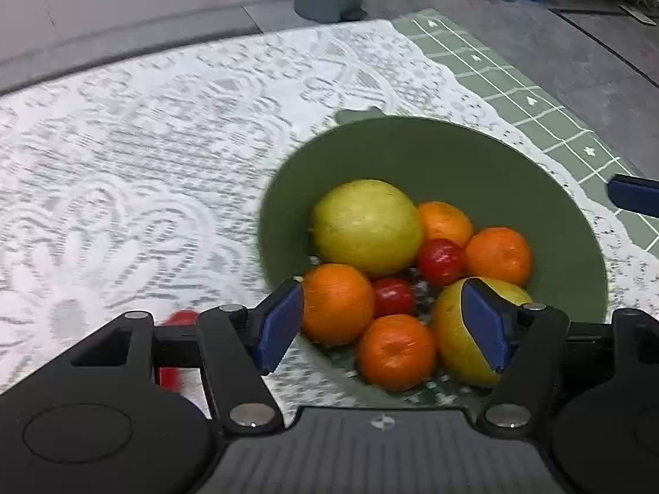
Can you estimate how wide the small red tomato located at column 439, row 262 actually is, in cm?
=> around 3 centimeters
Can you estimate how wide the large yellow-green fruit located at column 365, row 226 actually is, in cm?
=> around 7 centimeters
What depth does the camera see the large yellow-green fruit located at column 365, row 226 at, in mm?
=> around 250 millimeters
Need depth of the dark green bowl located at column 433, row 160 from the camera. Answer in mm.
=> around 302 millimeters
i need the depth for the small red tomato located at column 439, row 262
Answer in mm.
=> around 256 millimeters
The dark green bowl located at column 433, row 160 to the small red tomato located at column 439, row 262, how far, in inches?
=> around 3 inches
